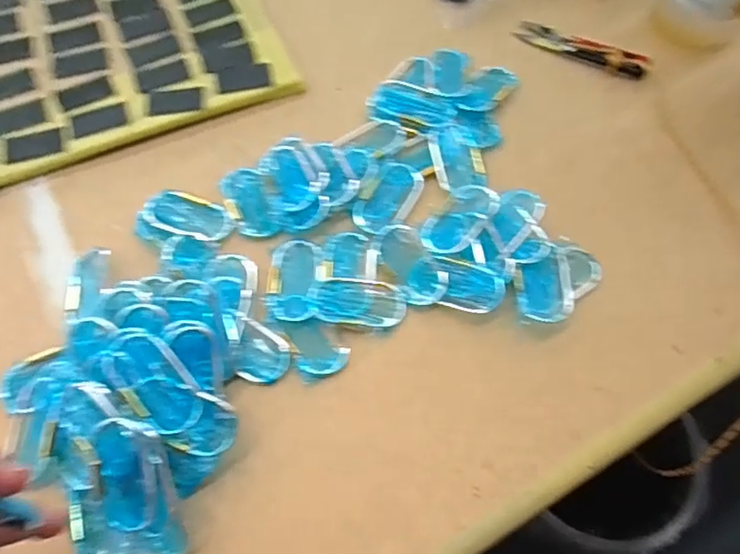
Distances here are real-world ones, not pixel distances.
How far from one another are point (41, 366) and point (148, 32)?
277 mm

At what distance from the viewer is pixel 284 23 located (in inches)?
18.57

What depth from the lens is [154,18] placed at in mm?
470

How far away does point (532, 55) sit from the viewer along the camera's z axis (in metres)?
0.463

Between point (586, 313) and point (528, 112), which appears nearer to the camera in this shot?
point (586, 313)

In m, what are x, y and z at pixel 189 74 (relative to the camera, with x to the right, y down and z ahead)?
(-0.137, -0.153, 0.440)

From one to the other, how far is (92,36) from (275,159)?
19.8cm

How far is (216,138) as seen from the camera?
0.425m

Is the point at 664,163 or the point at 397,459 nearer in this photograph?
the point at 397,459

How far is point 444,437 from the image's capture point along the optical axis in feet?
1.090

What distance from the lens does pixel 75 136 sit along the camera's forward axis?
41.8 centimetres

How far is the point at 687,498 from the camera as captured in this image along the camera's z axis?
781 millimetres

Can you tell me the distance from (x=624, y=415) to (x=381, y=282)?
0.536 ft

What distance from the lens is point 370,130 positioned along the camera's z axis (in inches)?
16.53

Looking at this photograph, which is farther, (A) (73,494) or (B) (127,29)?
(B) (127,29)

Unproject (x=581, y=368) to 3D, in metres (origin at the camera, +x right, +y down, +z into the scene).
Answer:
(0.128, 0.055, 0.352)

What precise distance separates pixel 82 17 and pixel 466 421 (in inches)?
16.99

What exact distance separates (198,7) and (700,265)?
423 mm

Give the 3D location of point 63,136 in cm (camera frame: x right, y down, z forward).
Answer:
(-22.0, -10.1, 41.8)

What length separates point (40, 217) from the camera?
1.297ft

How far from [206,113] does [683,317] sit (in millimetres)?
354

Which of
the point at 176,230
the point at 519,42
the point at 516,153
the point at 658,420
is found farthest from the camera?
the point at 519,42

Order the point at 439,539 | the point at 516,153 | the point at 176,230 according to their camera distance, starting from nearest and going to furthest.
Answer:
the point at 439,539, the point at 176,230, the point at 516,153
